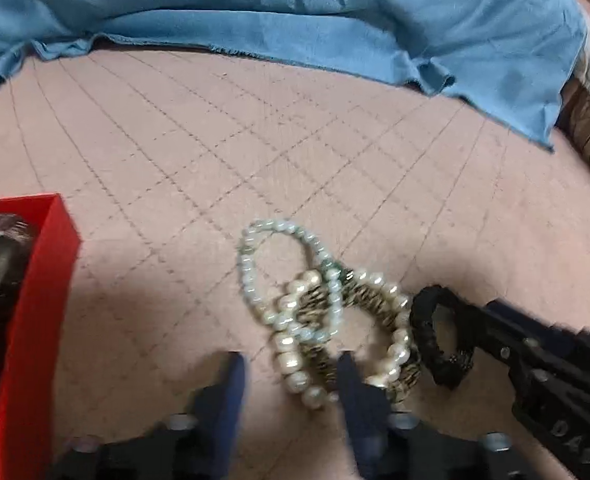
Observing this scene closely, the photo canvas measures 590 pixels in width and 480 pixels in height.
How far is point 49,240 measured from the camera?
0.341 ft

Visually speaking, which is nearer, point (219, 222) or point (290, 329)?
point (290, 329)

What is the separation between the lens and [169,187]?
0.170 meters

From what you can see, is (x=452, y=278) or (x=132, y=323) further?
(x=452, y=278)

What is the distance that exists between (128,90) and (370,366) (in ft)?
0.895

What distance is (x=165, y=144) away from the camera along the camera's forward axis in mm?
191

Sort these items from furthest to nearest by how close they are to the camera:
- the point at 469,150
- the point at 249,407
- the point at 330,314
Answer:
the point at 469,150 > the point at 330,314 > the point at 249,407

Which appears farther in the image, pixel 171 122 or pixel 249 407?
pixel 171 122

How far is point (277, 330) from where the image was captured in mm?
134

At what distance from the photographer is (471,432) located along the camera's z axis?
12.1 cm

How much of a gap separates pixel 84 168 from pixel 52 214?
0.078m

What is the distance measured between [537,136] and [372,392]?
0.468 metres

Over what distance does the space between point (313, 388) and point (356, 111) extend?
22.3cm

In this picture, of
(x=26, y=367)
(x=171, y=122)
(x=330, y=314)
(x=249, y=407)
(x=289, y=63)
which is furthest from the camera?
(x=289, y=63)

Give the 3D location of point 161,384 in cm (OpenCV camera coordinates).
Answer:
(-5.4, 5.7, 11.2)

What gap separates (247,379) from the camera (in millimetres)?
117

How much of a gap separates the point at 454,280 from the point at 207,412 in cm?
15.6

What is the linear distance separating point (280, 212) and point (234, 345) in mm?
77

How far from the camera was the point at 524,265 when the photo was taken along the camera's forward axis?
197mm

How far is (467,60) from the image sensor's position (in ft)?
1.181

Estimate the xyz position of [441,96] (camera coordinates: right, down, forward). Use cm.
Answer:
(17.7, -18.1, 33.4)

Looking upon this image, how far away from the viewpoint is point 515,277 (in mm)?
188

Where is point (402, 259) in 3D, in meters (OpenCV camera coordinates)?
(0.061, 0.010, 0.174)
